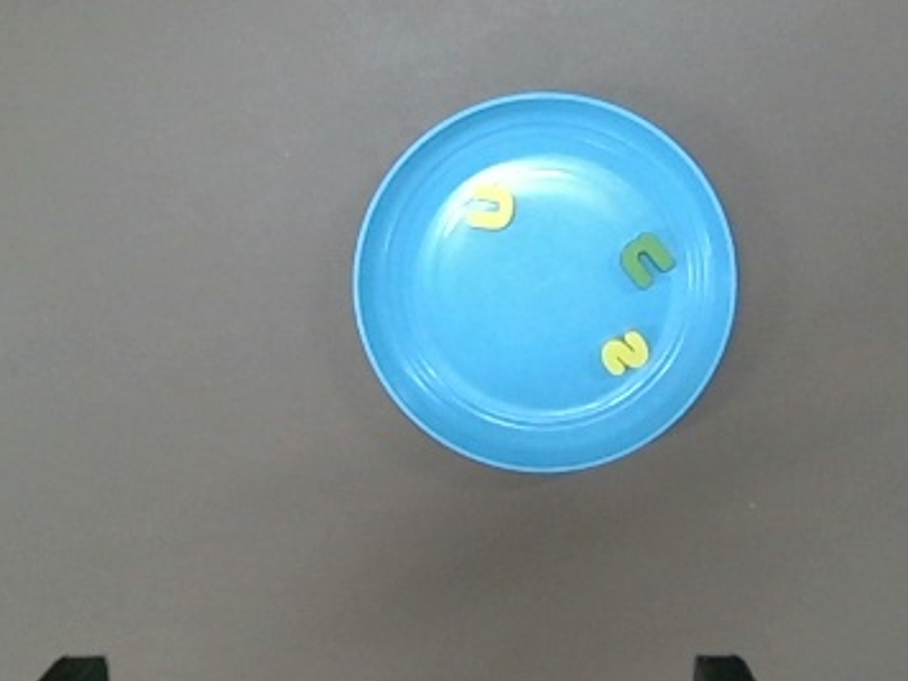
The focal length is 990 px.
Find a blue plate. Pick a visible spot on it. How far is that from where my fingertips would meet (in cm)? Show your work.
Where the fingertips would meet: at (404, 678), depth ≈ 16.4 cm
Blue plate: at (547, 256), depth ≈ 53.0 cm
Ahead = object depth − fingertip depth = 53.0 − 16.4 = 36.6 cm
Right of the fingertips ≈ 5.3 cm
Down from the fingertips ≈ -8.8 cm
Total distance = √(ahead² + right² + down²) = √(36.6² + 5.3² + (-8.8)²) = 38.0 cm
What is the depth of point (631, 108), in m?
0.523
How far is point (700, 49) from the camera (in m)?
0.518
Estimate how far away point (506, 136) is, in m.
0.520
